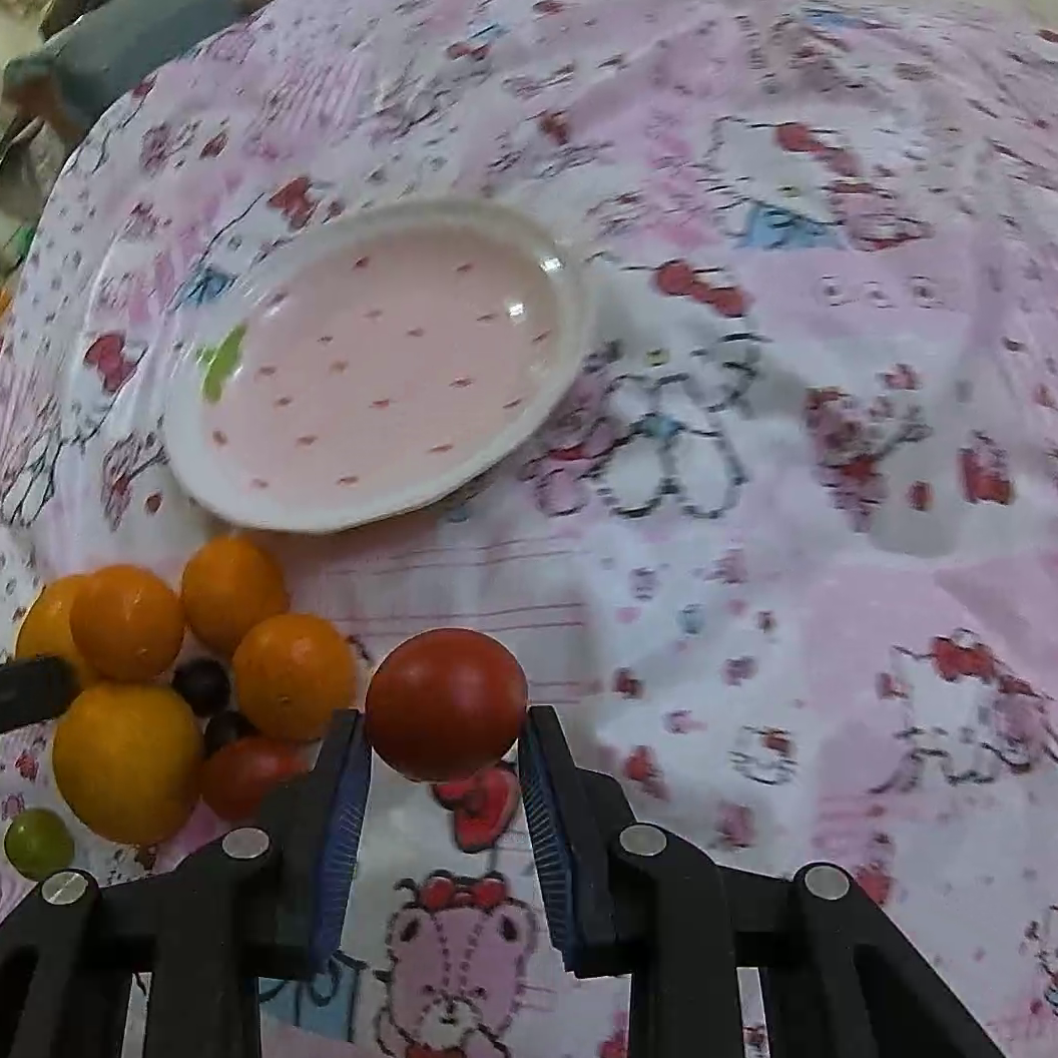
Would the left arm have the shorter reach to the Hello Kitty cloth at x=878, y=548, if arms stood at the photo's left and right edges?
No

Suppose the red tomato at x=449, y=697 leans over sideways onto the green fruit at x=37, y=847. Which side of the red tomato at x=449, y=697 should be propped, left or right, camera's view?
Left

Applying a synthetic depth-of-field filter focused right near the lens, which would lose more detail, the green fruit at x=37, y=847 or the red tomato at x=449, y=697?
The green fruit

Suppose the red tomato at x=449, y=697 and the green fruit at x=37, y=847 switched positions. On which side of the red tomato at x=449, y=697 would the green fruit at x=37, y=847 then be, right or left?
Right

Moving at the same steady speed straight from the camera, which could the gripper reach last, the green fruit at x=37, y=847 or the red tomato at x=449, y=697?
The green fruit

